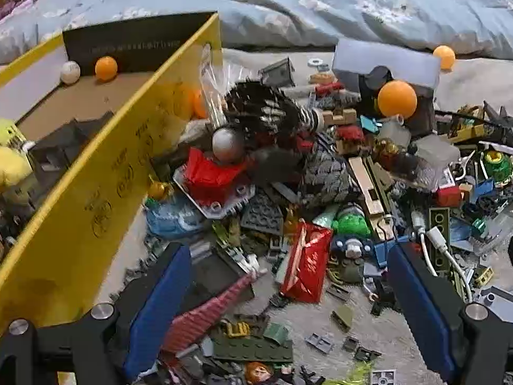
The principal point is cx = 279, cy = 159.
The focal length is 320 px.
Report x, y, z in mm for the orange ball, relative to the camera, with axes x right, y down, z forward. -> 105, -58, 291
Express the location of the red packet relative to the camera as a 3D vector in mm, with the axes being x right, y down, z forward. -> 14, 71, 205
